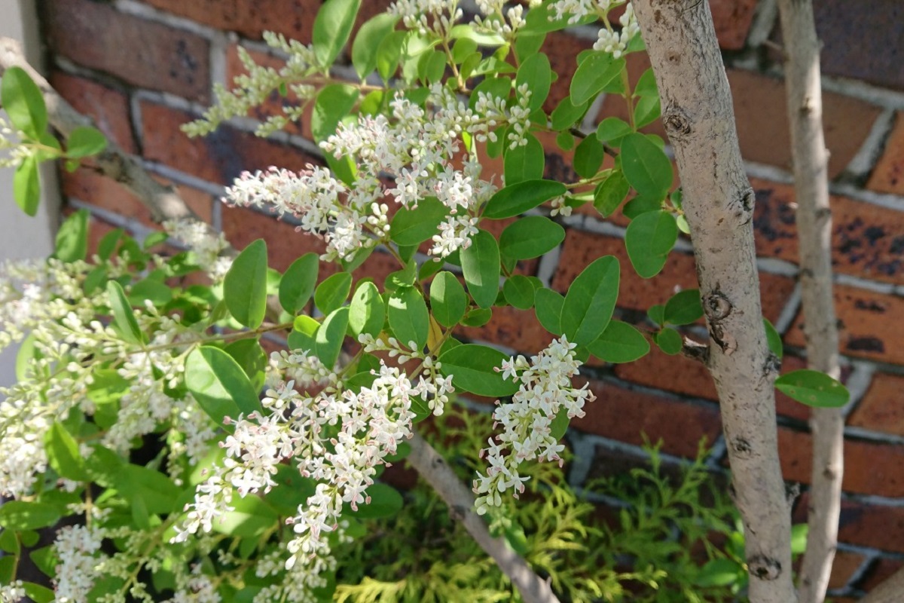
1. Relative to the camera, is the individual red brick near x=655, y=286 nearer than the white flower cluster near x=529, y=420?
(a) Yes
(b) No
b
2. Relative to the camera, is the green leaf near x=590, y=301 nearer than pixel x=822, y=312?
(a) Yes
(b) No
a
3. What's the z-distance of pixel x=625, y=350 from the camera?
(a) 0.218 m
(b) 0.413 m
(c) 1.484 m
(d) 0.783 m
b
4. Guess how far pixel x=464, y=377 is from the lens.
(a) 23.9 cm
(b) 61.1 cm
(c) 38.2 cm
c
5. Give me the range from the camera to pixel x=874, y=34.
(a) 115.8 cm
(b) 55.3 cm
b
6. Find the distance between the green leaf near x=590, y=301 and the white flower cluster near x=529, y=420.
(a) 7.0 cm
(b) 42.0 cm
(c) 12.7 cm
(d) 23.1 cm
a
